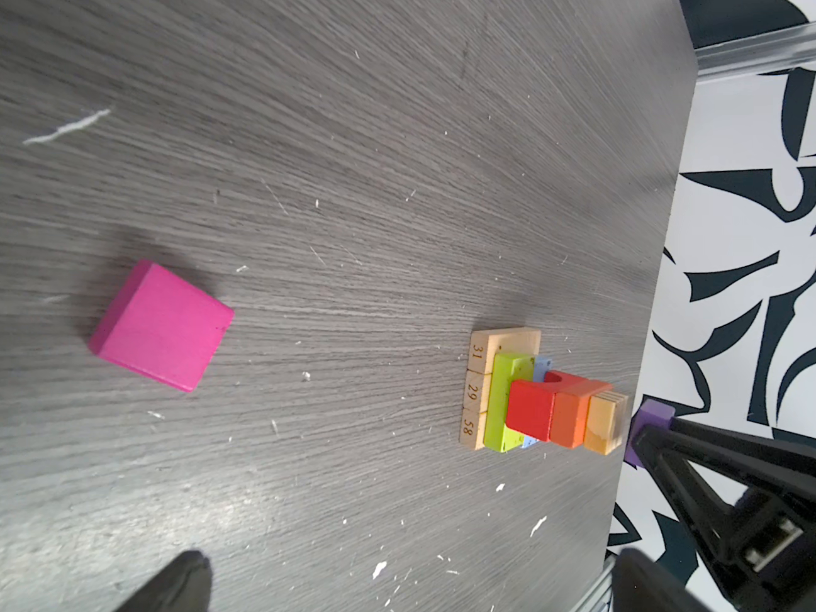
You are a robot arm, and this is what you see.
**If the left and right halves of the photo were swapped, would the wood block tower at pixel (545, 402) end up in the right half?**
No.

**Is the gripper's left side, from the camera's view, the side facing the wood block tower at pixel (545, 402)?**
No.

